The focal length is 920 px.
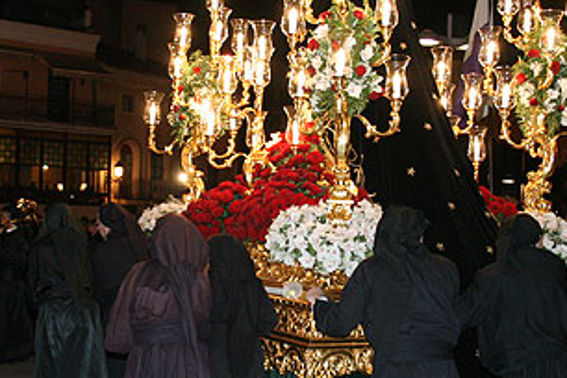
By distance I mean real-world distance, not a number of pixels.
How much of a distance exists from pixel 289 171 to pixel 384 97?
40.6 inches

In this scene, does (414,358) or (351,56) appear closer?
(414,358)

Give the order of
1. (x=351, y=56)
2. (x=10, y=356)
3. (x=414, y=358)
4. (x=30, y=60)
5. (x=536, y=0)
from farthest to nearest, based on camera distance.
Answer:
(x=30, y=60)
(x=10, y=356)
(x=536, y=0)
(x=351, y=56)
(x=414, y=358)

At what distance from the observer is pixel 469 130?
9677mm

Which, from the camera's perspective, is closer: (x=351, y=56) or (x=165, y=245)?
(x=165, y=245)

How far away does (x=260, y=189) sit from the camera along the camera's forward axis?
734 cm

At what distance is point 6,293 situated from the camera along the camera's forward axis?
11.7 meters

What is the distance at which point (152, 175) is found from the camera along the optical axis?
47.0m

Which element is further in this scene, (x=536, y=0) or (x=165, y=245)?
(x=536, y=0)

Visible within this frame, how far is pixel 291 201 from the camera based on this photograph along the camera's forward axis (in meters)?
7.01

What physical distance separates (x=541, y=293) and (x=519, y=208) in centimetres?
304

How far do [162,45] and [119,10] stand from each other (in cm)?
306

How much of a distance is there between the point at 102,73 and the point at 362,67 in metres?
36.7

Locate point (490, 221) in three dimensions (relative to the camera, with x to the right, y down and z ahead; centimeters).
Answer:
(154, 24, 688)

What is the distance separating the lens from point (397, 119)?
22.7 ft

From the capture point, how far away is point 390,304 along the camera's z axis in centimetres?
513

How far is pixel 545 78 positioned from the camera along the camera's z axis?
8.70 m

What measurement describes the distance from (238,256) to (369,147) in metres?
2.16

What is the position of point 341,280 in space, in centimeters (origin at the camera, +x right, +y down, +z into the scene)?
(38, 60, 602)

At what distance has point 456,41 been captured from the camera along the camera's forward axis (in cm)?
1811

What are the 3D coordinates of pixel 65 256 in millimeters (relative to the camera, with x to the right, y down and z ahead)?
(-1812, 563, 7622)

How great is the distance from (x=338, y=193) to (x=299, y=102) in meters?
1.68

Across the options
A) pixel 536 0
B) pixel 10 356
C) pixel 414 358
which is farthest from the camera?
pixel 10 356
